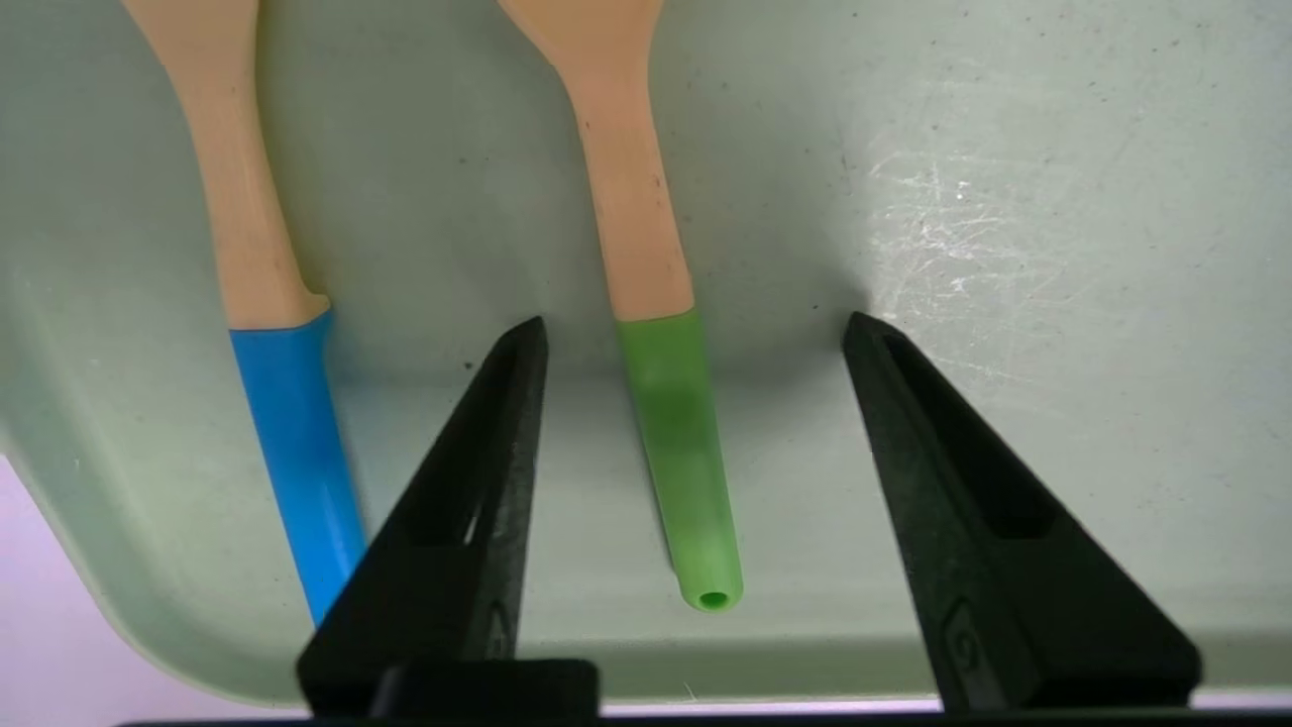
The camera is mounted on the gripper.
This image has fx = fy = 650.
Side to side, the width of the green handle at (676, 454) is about 1.4 cm.
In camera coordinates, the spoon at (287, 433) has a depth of 11.4 cm.
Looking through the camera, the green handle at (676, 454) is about 11.7 cm away.
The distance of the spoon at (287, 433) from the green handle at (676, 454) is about 6.9 cm.
